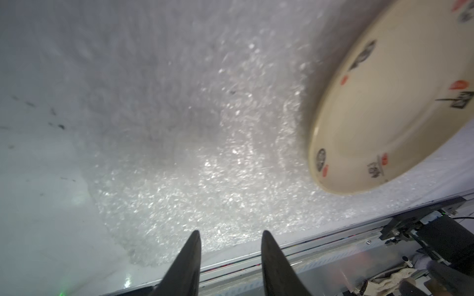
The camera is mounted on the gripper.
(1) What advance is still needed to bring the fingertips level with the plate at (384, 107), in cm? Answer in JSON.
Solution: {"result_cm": 7.4}
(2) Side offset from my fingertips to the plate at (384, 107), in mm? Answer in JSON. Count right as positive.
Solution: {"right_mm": 124}
